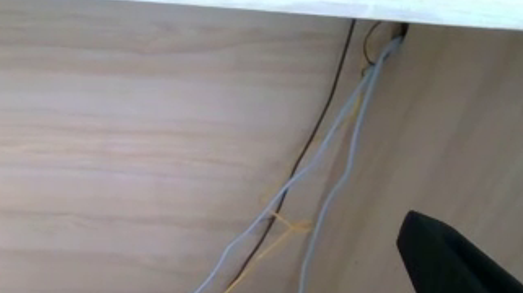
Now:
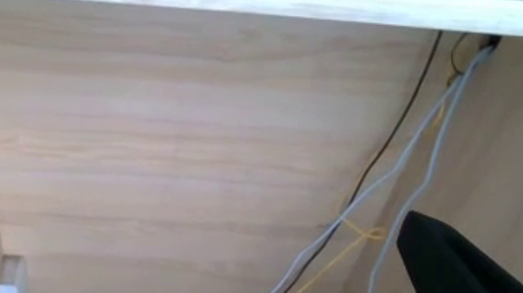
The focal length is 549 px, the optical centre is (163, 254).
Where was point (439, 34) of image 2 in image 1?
[352, 24]
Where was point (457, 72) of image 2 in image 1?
[369, 63]
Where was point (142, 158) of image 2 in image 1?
[72, 152]
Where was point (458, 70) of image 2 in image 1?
[370, 61]
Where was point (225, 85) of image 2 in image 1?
[146, 78]
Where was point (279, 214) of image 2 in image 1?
[215, 207]
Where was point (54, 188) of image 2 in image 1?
out of view
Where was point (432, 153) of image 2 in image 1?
[354, 145]
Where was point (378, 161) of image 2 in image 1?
[306, 154]
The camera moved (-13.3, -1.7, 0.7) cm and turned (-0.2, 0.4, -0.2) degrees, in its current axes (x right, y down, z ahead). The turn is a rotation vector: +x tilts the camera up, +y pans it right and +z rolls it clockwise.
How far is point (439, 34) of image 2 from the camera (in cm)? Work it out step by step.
Match in image 1: (352, 24)
Lens distortion: small
With the camera's turn undone = (352, 24) rotated by (0.2, -0.4, 0.2) degrees = (349, 23)
Parallax in x = 349 - 439 = -90 px
Pixels from centre = 349 - 163 = 186 px
Depth = (focal length × move right - pixels from centre × move ahead) / parallax = (549 × (-13.3) - 186 × 0.7) / (-90) = (-7301.7 - 130.2) / (-90) = -7431.9 / (-90) = 82.6 cm
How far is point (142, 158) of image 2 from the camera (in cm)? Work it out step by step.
Match in image 1: (72, 152)
Lens distortion: small
With the camera's turn undone = (72, 152) rotated by (0.2, -0.4, 0.2) degrees = (68, 150)
Parallax in x = 68 - 142 = -74 px
Pixels from centre = 68 - 163 = -95 px
Depth = (focal length × move right - pixels from centre × move ahead) / parallax = (549 × (-13.3) - (-95) × 0.7) / (-74) = (-7301.7 - (-66.5)) / (-74) = -7235.2 / (-74) = 97.8 cm
